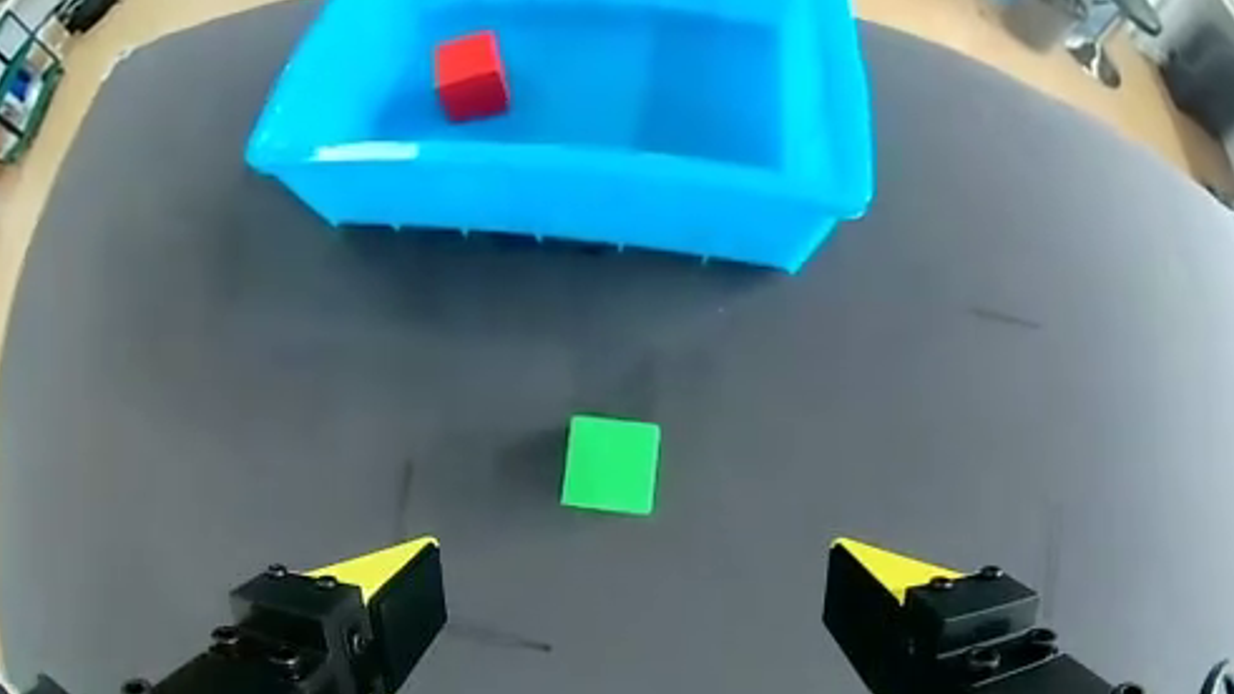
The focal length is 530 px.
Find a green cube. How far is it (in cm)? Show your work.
Pixel: (609, 461)
Opposite edges: (564, 460), (656, 470)
Span in pixels = sqrt((656 - 564)^2 + (470 - 460)^2) = 93 px
Physical span ≈ 3.0 cm
Depth = focal length * physical span / span in pixels = 530 * 3.0 / 93 = 17.1 cm
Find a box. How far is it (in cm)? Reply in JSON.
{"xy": [554, 194], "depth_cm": 17.5}
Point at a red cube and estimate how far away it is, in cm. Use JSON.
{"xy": [471, 71], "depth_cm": 20.0}
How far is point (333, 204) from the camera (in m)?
0.190
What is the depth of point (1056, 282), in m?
0.225
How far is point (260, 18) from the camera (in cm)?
25.6
